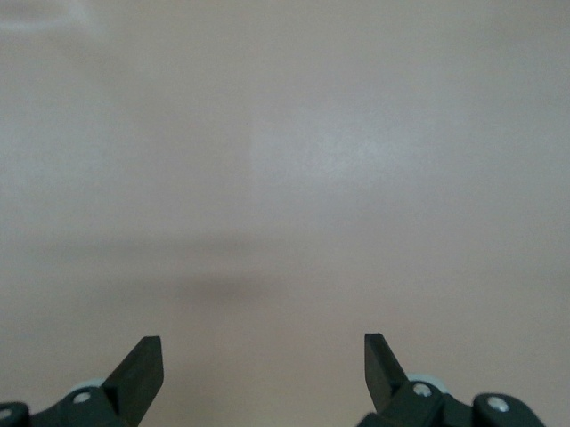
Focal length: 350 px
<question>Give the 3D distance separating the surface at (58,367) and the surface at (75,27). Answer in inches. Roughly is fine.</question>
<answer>25 in.</answer>
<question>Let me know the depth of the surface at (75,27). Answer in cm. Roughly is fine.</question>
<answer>61 cm.</answer>
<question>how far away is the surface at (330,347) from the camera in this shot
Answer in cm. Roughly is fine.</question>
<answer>66 cm.</answer>
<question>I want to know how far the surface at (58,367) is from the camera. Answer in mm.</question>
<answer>652 mm.</answer>
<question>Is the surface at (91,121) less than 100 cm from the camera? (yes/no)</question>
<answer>Yes.</answer>
